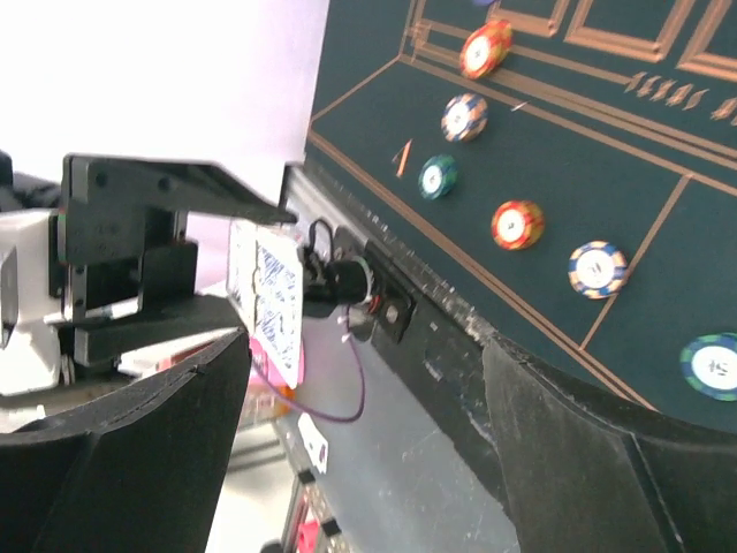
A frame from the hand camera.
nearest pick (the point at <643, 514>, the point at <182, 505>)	point at <643, 514>
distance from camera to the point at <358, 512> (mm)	726
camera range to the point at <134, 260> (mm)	278
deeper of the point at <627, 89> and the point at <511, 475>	point at <627, 89>
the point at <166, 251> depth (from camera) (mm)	288
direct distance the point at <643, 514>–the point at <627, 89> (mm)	334
